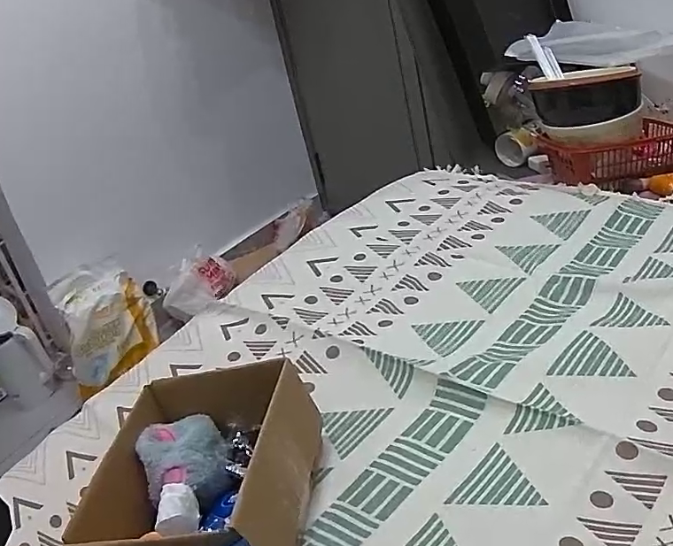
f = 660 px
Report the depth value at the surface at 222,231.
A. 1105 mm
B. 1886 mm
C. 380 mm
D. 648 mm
B.
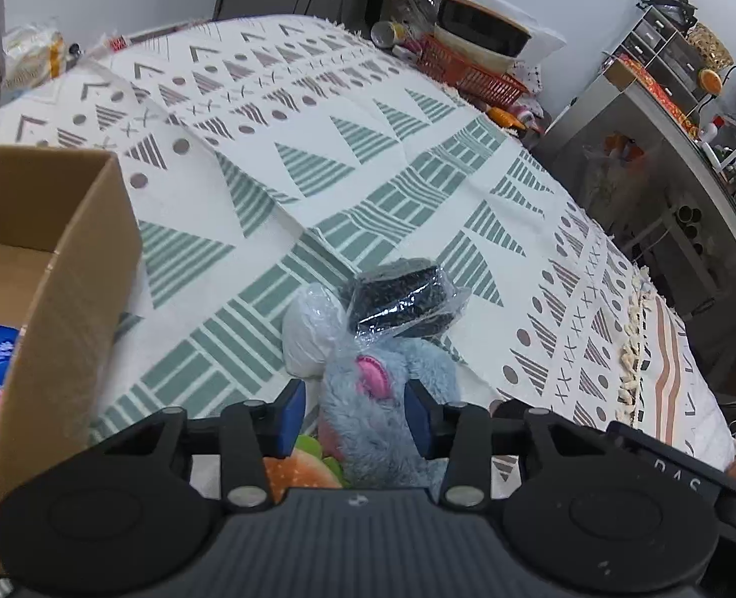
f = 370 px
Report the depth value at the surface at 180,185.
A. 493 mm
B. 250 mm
B.
